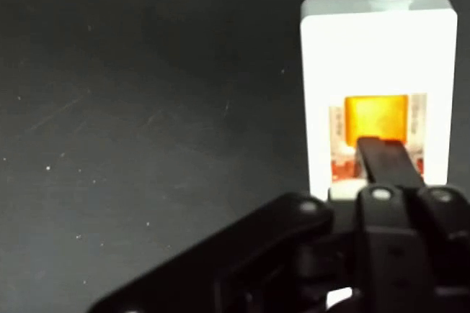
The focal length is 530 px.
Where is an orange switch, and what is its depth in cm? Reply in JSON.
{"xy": [375, 113], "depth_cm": 18.0}
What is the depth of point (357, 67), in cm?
17.3
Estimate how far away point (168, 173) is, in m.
0.245
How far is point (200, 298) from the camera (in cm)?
9.1
